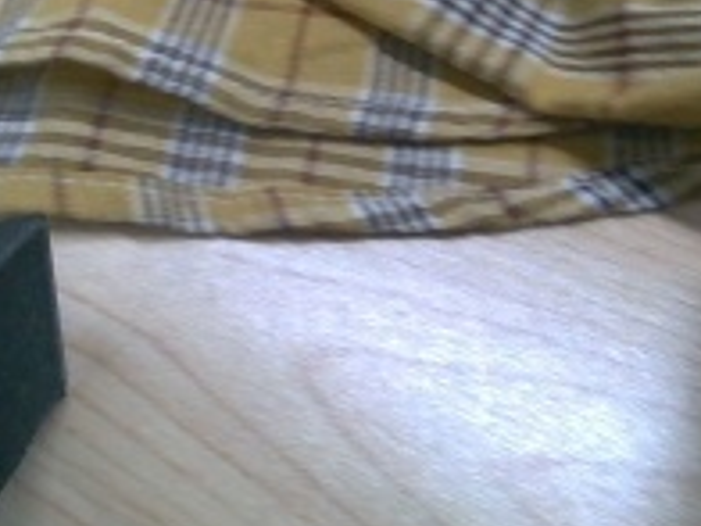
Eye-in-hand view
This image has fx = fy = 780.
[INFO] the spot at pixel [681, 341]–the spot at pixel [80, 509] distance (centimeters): 9
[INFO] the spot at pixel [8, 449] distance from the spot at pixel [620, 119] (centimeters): 9
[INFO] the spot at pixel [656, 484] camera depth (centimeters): 11
